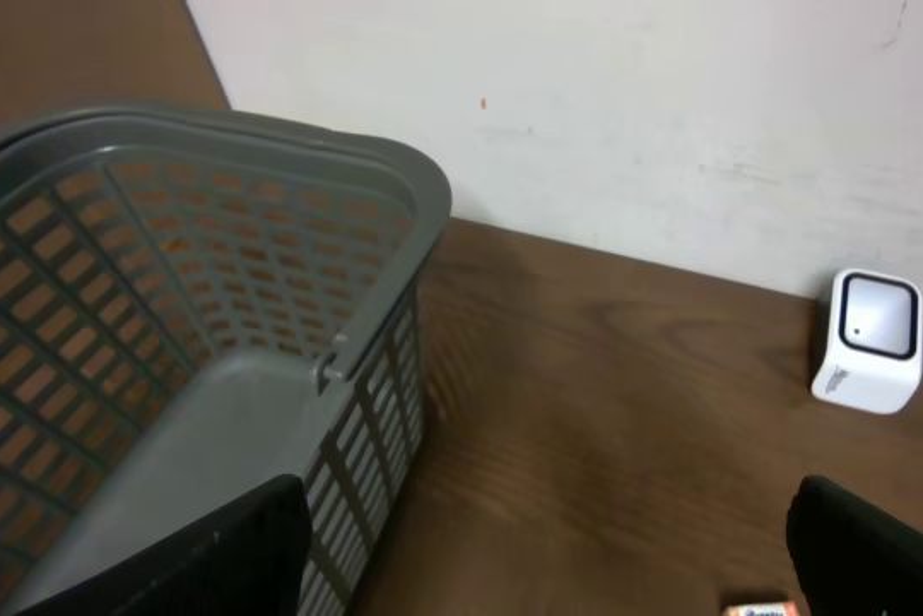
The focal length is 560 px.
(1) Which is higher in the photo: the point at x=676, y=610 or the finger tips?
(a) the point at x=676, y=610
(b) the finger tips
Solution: (b)
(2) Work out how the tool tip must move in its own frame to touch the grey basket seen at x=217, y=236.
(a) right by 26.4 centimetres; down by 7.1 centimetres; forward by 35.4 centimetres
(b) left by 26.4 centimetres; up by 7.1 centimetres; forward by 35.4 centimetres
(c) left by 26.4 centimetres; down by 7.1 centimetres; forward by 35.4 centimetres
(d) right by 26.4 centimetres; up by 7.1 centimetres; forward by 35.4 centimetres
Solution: (c)
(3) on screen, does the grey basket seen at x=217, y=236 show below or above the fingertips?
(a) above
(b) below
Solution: (a)
